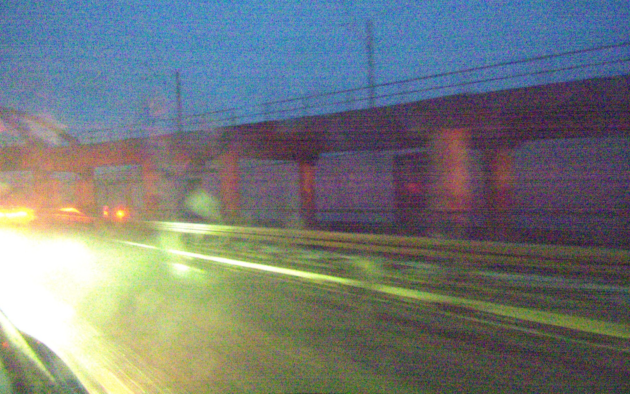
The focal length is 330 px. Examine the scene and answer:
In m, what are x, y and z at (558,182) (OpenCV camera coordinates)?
(15.88, -0.85, 20.91)

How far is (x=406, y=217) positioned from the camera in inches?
1105

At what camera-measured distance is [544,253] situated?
4.28 m

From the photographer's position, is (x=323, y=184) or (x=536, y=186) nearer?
(x=536, y=186)

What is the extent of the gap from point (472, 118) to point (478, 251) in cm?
709

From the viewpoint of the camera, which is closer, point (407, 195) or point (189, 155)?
point (189, 155)

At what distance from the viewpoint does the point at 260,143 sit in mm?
19833

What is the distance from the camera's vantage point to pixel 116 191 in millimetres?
76667

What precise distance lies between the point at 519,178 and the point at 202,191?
41772 millimetres

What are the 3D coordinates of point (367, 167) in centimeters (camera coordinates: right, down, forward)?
(533, -255, 3048)

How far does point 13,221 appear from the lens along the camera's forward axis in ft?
70.0

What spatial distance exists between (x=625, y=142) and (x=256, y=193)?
33.9 meters

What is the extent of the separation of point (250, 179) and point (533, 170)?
30.5m

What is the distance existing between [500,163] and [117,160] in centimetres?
2846

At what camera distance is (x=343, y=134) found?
55.2 ft

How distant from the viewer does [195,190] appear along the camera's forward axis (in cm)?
5231

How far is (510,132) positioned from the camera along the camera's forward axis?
13.6 m

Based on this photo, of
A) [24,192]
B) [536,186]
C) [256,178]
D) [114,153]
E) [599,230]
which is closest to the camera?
[599,230]

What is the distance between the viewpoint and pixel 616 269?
381cm

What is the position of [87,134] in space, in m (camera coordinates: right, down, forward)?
(-18.10, -4.89, 26.66)

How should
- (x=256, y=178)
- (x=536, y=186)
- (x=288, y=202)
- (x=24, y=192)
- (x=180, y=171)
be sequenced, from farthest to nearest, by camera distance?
1. (x=24, y=192)
2. (x=180, y=171)
3. (x=256, y=178)
4. (x=288, y=202)
5. (x=536, y=186)

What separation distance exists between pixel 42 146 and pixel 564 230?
41.1m
